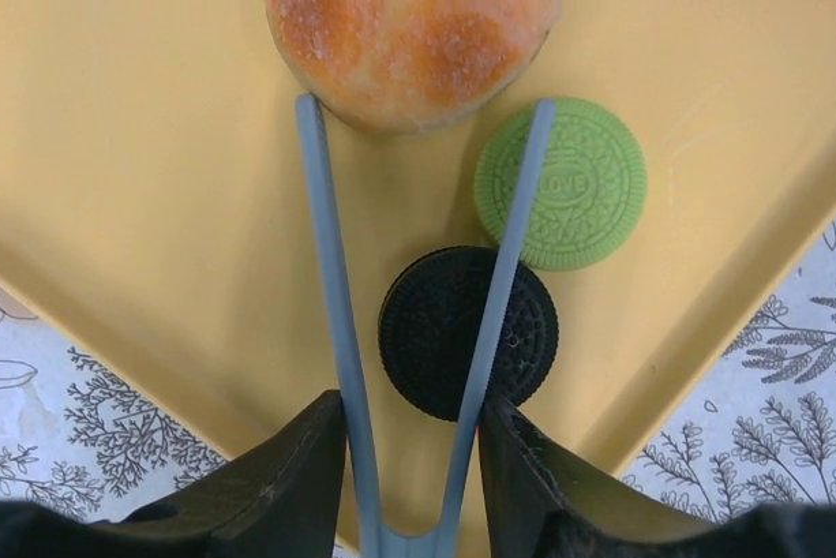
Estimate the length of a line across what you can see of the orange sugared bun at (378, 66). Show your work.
True size ≈ 5.2 cm
Opposite edges: (289, 66), (525, 66)
Size in the image = 525 - 289 = 236 px
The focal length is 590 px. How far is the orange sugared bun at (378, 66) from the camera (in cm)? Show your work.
Depth = focal length * true size / size in the image = 590 * 5.2 / 236 = 13.0 cm
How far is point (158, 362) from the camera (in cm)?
16.4
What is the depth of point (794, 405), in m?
0.166
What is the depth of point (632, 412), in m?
0.161
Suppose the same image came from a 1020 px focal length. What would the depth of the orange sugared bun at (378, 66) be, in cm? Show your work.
Depth = focal length * true size / size in the image = 1020 * 5.2 / 236 = 22.5 cm
